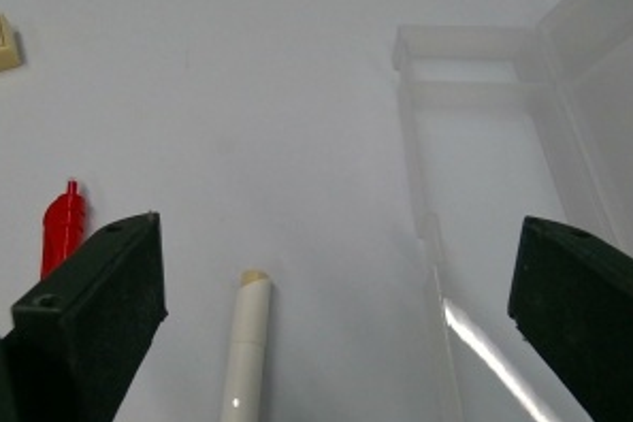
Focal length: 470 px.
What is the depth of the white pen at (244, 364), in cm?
16.1
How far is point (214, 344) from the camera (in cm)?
17.2
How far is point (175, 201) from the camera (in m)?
0.206
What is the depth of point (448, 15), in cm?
27.8
